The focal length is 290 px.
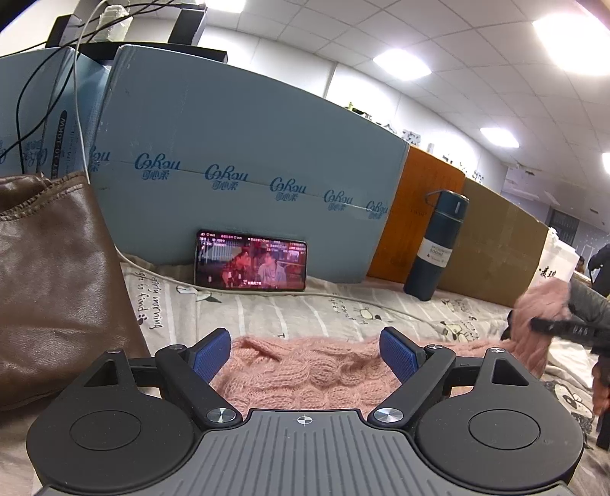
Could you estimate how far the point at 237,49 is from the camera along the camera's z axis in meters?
2.909

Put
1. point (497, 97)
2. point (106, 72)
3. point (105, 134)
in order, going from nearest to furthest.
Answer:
1. point (105, 134)
2. point (106, 72)
3. point (497, 97)

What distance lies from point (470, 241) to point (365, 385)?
564 millimetres

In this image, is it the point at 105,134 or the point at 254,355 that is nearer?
the point at 254,355

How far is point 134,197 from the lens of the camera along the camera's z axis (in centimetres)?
27.8

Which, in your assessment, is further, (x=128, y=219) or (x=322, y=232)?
(x=322, y=232)

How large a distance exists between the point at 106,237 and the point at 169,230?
12.1 centimetres

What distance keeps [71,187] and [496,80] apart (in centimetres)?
368.8

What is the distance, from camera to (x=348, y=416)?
0.200 ft

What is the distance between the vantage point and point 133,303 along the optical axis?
9.30 inches

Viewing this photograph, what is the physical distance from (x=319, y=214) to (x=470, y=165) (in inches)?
220.67

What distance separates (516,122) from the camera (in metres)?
2.894

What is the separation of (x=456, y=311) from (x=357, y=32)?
325.3cm

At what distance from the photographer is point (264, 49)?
303.1 cm

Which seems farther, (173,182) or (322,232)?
(322,232)

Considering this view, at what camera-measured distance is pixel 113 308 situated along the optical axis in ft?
0.546

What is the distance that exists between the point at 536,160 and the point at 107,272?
237.07 inches

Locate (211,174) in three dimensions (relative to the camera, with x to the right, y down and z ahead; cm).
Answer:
(-11.4, -10.7, 31.6)

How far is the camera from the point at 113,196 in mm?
264

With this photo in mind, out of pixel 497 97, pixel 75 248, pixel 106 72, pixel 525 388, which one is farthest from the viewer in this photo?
pixel 497 97

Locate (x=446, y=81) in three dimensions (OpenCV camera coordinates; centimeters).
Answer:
(179.5, -235.9, 279.6)

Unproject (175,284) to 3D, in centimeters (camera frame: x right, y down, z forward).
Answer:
(-15.0, 2.3, 30.0)

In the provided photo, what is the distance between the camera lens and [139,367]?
0.081 m
